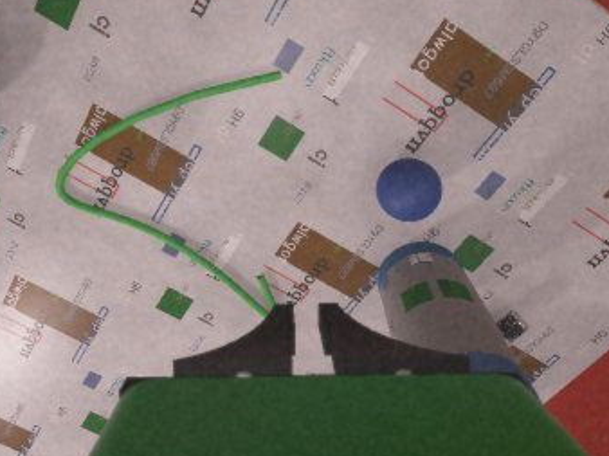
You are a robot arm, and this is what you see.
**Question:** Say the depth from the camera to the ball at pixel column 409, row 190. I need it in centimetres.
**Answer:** About 26 cm from the camera.

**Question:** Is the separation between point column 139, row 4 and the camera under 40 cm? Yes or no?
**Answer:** Yes

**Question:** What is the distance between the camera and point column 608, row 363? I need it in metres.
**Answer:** Looks like 1.49 m.

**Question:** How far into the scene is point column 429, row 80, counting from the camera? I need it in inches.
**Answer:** It's 11 in away.

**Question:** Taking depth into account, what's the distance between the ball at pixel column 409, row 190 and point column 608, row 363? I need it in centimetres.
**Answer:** Approximately 156 cm.

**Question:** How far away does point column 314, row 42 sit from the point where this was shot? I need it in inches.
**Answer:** The camera is 10 in from point column 314, row 42.

